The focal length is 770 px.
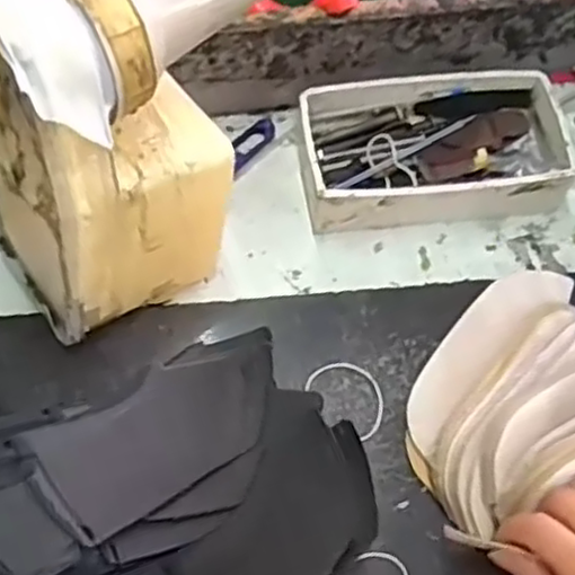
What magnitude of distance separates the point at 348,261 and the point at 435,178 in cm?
8.6

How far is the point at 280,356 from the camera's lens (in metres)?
0.501

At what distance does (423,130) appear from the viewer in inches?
23.64

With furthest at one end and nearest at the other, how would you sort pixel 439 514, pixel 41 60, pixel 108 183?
pixel 439 514 > pixel 108 183 > pixel 41 60

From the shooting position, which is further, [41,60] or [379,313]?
[379,313]

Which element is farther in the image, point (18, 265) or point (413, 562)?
point (18, 265)

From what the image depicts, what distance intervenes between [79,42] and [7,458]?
0.216 metres

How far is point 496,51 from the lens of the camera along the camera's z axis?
0.628m

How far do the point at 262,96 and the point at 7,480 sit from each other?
0.362 m

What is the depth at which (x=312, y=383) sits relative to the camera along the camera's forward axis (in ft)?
1.618

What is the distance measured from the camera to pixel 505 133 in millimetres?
607

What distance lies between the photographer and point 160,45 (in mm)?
404

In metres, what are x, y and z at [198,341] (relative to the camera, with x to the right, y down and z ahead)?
(-0.058, 0.036, 0.499)

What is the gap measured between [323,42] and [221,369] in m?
0.261

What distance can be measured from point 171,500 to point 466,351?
0.208 m

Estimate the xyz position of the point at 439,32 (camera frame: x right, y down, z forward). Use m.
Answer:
(0.110, -0.184, 0.595)

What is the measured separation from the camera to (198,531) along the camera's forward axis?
426 millimetres

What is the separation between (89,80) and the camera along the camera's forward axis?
0.380 metres

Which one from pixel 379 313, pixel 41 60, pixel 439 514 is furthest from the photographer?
pixel 379 313

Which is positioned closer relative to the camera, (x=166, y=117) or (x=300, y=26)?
(x=166, y=117)

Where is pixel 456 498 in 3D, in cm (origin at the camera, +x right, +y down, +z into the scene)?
(9.8, 12.4, 44.1)

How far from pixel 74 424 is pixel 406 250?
275 millimetres

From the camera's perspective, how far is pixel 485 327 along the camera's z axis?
49.9 centimetres
